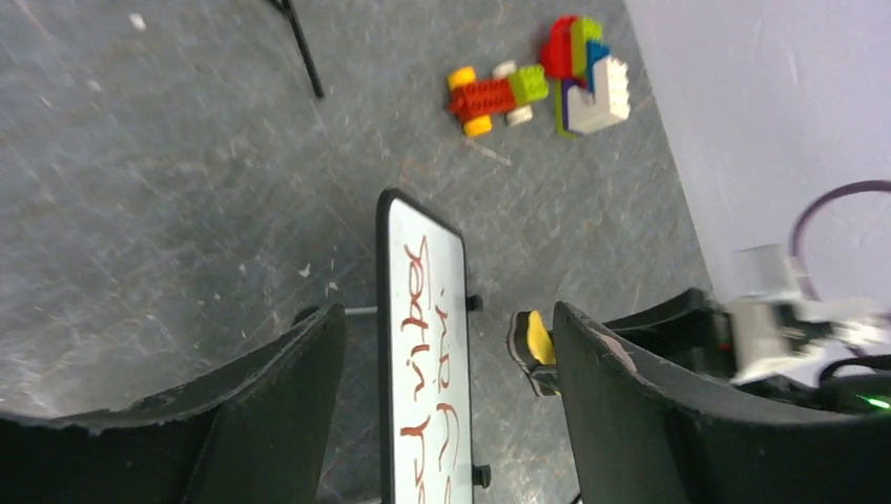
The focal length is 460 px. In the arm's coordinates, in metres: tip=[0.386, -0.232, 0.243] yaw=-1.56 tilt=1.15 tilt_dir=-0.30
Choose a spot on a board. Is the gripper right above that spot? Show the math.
Board: at (421, 277)
Where the gripper would land: (274, 322)
Error right in the image ≈ 0.053 m
Error up in the image ≈ 0.024 m
Image right, in the arm's axes = (cos(yaw), sin(yaw)) = (cos(-1.56), sin(-1.56)) = (0.011, -1.000)
Image up, in the arm's axes = (-sin(yaw), cos(yaw)) = (1.000, 0.011)
Move = error right · image right + error up · image up = 0.053 · (0.011, -1.000) + 0.024 · (1.000, 0.011) = (0.025, -0.053) m
Target = tip + move = (0.386, -0.232) + (0.025, -0.053) = (0.411, -0.285) m
Distance to move = √(0.025² + (-0.053)²) = 0.059 m
Lined up (within 0.02 m)? 0.059 ≥ 0.02, so no
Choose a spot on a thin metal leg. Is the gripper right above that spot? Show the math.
Thin metal leg: at (319, 93)
Where the gripper would land: (274, 322)
Error right in the image ≈ 0.020 m
Error up in the image ≈ 0.183 m
Image right, in the arm's axes = (cos(yaw), sin(yaw)) = (cos(-1.56), sin(-1.56)) = (0.011, -1.000)
Image up, in the arm's axes = (-sin(yaw), cos(yaw)) = (1.000, 0.011)
Move = error right · image right + error up · image up = 0.020 · (0.011, -1.000) + 0.183 · (1.000, 0.011) = (0.183, -0.018) m
Target = tip + move = (0.386, -0.232) + (0.183, -0.018) = (0.569, -0.250) m
Distance to move = √(0.183² + (-0.018)²) = 0.184 m
Lined up (within 0.02 m)? 0.184 ≥ 0.02, so no
